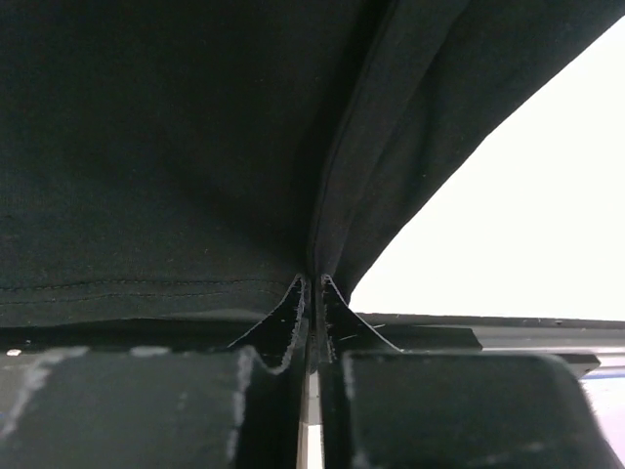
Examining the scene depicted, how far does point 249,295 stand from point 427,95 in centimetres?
11.4

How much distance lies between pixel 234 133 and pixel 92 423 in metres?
0.105

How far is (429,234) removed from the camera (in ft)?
0.642

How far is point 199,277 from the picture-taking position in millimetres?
161

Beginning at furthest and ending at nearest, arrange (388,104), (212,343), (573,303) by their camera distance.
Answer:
1. (573,303)
2. (212,343)
3. (388,104)

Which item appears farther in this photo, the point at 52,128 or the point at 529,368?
the point at 52,128

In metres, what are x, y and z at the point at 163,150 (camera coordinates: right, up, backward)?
(-0.049, 0.028, -0.121)

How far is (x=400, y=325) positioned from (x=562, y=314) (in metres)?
0.141

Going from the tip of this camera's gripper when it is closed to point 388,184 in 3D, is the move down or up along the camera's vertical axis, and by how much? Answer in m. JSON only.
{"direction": "up", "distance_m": 0.038}

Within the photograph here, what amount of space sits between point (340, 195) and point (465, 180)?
0.220ft

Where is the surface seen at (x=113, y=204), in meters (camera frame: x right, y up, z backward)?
(-0.068, 0.011, -0.128)

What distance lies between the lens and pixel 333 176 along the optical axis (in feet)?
0.450

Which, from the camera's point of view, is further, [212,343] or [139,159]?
[212,343]

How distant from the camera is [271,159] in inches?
5.21

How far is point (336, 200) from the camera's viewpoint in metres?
0.145

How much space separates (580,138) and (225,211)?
16.1cm

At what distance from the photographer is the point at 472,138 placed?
0.139m

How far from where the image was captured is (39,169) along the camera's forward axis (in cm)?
11.4

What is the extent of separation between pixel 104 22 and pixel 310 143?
6.5 cm

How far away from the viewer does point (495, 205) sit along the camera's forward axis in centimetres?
19.1

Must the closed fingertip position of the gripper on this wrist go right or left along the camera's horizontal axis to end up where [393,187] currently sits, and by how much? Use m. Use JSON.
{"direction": "right", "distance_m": 0.032}

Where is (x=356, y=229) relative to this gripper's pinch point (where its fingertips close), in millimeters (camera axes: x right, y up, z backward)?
(18, 20, -16)

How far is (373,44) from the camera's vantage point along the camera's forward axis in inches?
4.30

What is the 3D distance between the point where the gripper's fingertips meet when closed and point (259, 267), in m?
0.029

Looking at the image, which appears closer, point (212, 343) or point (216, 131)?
point (216, 131)

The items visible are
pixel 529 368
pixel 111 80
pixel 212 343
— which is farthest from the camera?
pixel 212 343

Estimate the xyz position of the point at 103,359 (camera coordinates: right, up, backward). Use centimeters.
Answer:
(-1.9, -1.1, -3.4)
